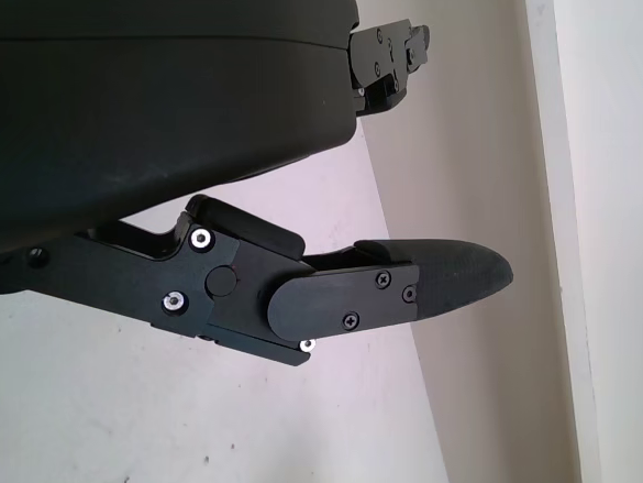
<question>How far into the scene is the surface at (62, 394), counting from the camera?</question>
<answer>Approximately 16.4 cm</answer>
<question>Depth ordering question: the surface at (362, 438) in front of the surface at (369, 162) relative to the camera?</question>
<answer>Yes</answer>
<question>What depth does the camera see the surface at (433, 65) at?</question>
<answer>Approximately 50.0 cm</answer>
<question>Depth to the surface at (616, 418), please.</question>
<answer>Approximately 57.8 cm</answer>
<question>Tell me how far it is between the surface at (369, 162) and the surface at (62, 394).</question>
<answer>Approximately 46.2 cm</answer>
<question>does the surface at (386, 436) exceed 20 cm in distance from the camera</question>
<answer>Yes</answer>
<question>Estimate the distance from the camera to the surface at (215, 308).</question>
<answer>Approximately 7.9 cm</answer>
